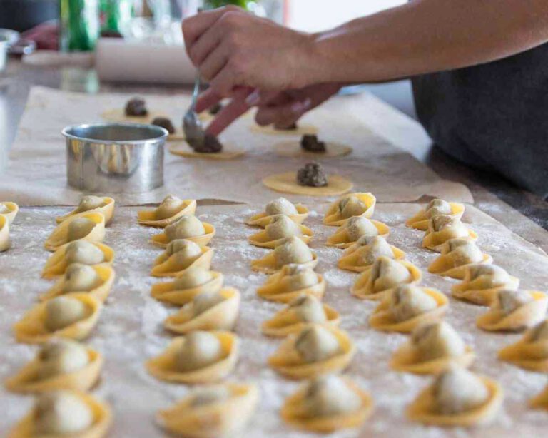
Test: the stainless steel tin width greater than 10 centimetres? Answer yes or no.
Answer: no
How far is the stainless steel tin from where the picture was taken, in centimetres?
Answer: 88.9
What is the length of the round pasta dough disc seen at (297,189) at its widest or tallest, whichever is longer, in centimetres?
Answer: 6.9
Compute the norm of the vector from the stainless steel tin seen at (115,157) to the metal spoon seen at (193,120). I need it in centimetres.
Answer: 17.8
